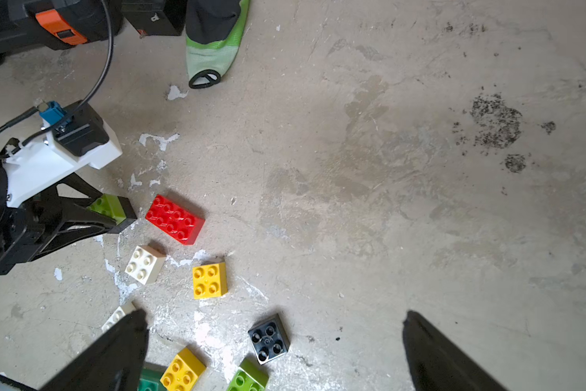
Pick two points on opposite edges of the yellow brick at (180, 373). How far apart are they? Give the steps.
Physical size ~ 3.1 cm
Opposite edges: (169, 366), (194, 383)
Size in pixels = sqrt((194 - 169)**2 + (383 - 366)**2) = 30 px
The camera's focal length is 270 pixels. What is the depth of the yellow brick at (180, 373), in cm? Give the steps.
Distance from the camera = focal length * physical size / size in pixels = 270 * 3.1 / 30 = 27.9 cm
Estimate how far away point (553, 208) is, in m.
0.255
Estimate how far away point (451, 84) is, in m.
0.297
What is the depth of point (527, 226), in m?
0.256
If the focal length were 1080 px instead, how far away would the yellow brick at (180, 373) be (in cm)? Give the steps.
Distance from the camera = focal length * physical size / size in pixels = 1080 * 3.1 / 30 = 111.6 cm
